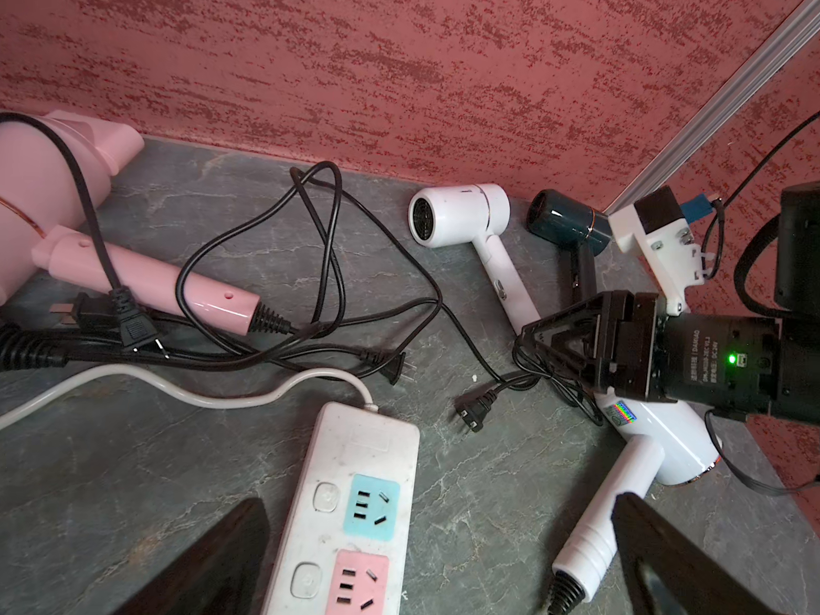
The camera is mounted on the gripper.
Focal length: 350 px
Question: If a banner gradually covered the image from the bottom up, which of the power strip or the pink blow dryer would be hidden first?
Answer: the power strip

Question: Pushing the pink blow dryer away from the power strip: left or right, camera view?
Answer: left

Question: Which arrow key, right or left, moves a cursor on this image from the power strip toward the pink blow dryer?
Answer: left

